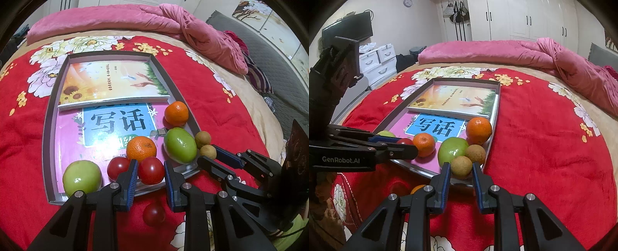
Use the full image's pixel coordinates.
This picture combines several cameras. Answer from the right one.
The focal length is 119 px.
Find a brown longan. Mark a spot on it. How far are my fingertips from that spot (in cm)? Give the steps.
Where the fingertips would meet: at (463, 167), depth ≈ 12.9 cm
Brown longan: at (461, 167), depth ≈ 11.0 cm
Forward = object depth − fingertip depth = 11.0 − 12.9 = -1.9 cm
Right of the fingertips ≈ -0.2 cm
Down from the fingertips ≈ -0.6 cm
Total distance = √(forward² + right² + down²) = √((-1.9)² + (-0.2)² + (-0.6)²) = 2.0 cm
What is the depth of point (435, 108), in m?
0.259
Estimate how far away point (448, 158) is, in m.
0.142
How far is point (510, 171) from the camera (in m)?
0.153
